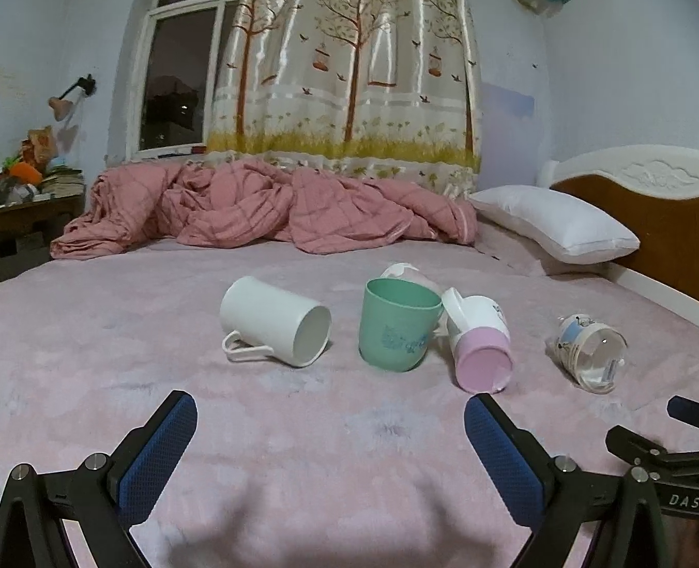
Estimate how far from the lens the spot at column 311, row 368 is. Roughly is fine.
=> 0.33 m.
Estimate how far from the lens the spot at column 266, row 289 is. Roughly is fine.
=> 0.35 m.
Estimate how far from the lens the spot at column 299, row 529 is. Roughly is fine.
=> 0.14 m.
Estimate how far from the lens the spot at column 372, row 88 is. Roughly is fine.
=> 1.17 m.
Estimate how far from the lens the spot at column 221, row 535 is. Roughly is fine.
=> 0.12 m.
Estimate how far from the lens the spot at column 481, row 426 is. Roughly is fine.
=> 0.09 m.
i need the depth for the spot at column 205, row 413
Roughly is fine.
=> 0.23 m from the camera.
